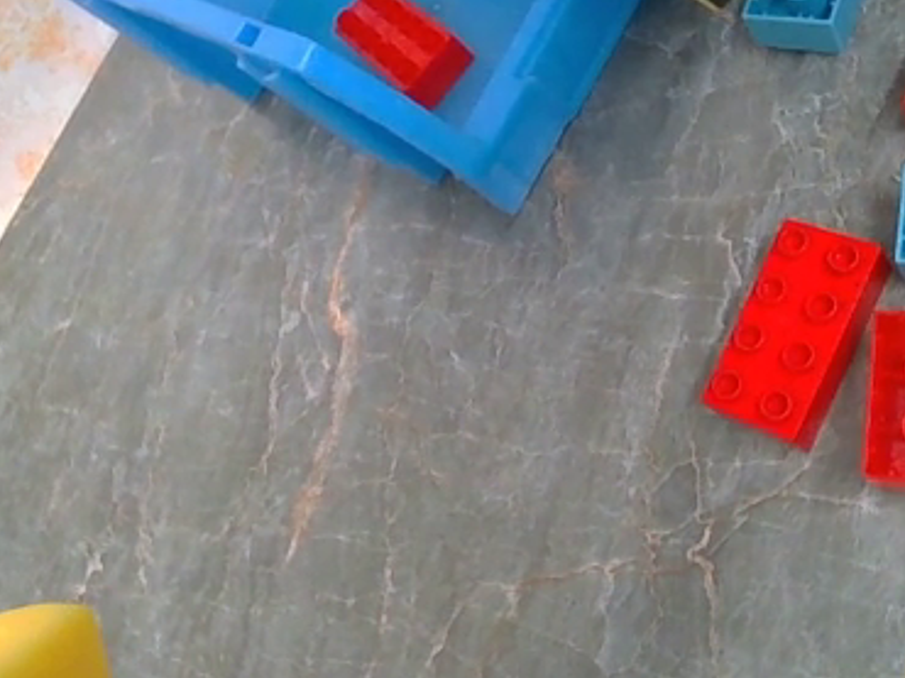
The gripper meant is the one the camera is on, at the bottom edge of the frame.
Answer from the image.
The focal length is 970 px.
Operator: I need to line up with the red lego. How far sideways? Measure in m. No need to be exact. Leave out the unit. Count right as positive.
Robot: -0.05
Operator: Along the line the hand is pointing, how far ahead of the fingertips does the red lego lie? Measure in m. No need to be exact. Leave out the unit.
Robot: 0.35
